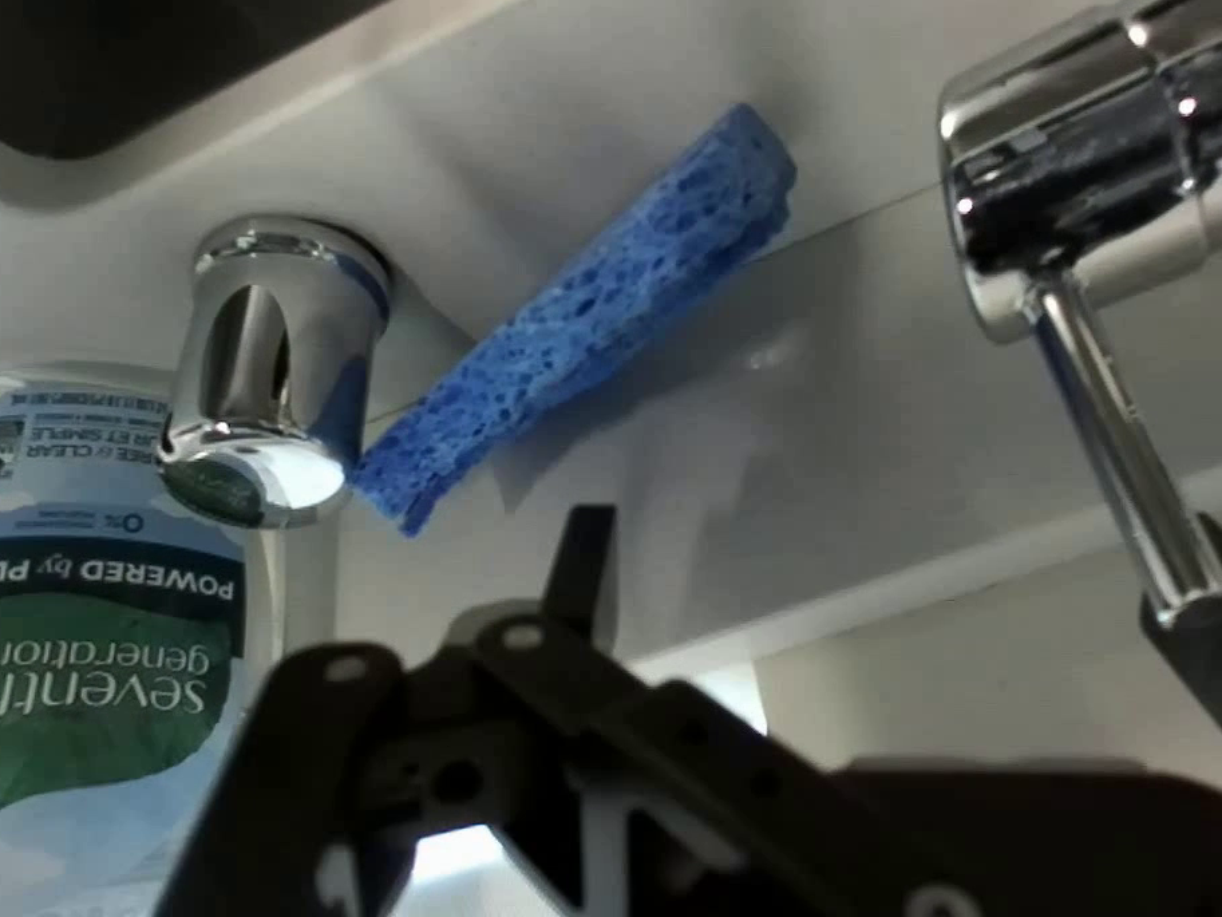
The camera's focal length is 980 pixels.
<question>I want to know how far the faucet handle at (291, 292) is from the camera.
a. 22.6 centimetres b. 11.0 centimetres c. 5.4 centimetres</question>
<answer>a</answer>
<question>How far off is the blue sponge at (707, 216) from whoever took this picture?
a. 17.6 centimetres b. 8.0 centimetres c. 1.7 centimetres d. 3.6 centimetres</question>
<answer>a</answer>
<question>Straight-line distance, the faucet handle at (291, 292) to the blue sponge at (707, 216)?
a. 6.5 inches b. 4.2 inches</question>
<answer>b</answer>
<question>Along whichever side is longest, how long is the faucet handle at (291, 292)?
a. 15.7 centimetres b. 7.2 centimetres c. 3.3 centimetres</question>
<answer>b</answer>
